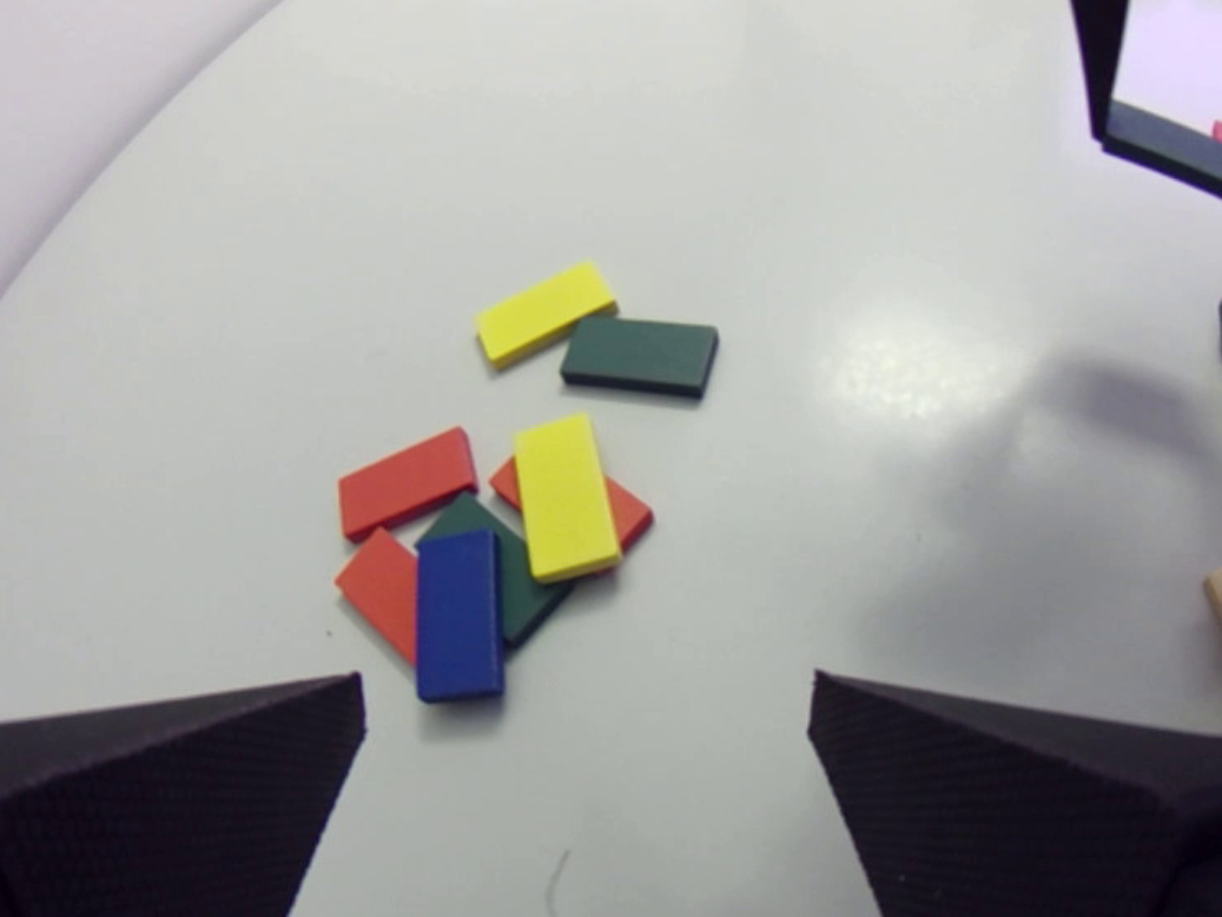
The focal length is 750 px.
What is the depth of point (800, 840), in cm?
14.2
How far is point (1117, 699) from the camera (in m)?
0.13
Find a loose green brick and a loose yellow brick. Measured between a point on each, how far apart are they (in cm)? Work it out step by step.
Loose green brick: at (639, 357), depth: about 20.5 cm
Loose yellow brick: at (545, 311), depth: about 22.4 cm
Offset in the image plane: about 3.2 cm
Depth offset = 22.4 - 20.5 = 1.9 cm
Distance = sqrt(offset in the image plane^2 + depth offset^2) = sqrt(3.2^2 + 1.9^2) = 3.7 cm
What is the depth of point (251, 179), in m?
0.35
